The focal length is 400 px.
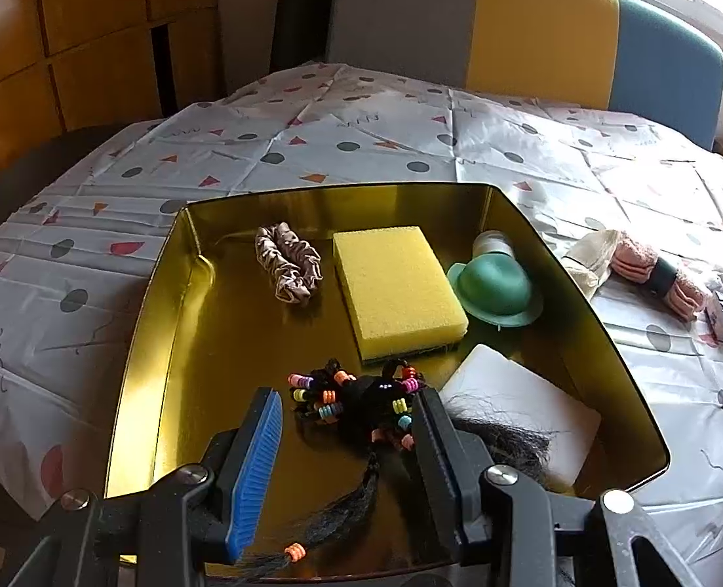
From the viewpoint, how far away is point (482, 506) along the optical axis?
2.80 inches

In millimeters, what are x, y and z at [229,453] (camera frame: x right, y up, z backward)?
(-29, -35, -80)

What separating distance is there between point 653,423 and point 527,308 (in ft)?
0.403

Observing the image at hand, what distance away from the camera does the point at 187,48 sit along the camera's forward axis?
1.024 meters

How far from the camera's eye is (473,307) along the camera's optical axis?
0.264 meters

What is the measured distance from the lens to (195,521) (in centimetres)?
6.3

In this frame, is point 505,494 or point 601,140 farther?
point 601,140

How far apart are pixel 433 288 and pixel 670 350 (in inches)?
9.15

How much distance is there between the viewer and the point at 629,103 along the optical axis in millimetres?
781

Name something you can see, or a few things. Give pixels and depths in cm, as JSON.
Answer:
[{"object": "beige ruffled fabric scrunchie", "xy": [290, 263], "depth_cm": 30.8}, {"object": "yellow rectangular sponge", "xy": [398, 292], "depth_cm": 26.0}, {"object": "small green felt hat", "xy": [494, 292], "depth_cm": 26.3}, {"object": "flat white foam block", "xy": [526, 410], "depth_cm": 21.3}]

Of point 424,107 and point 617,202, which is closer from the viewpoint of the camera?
point 617,202

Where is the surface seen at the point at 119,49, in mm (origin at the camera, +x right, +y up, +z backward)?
(-628, 643, -773)

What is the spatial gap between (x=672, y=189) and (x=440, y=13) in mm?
682

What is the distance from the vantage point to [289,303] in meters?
0.295

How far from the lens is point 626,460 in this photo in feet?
0.600

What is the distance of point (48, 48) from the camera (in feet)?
1.831

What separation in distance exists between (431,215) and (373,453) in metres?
0.223

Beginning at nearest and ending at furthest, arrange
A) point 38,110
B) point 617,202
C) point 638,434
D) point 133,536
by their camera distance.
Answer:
point 133,536 → point 638,434 → point 617,202 → point 38,110
